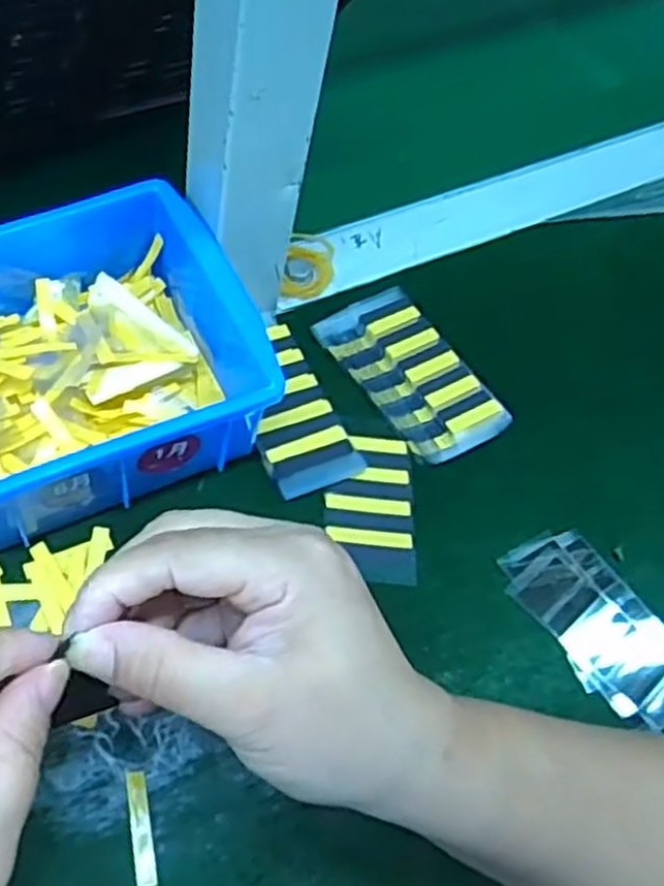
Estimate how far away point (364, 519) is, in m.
0.38
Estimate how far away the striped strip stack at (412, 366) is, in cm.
41.5
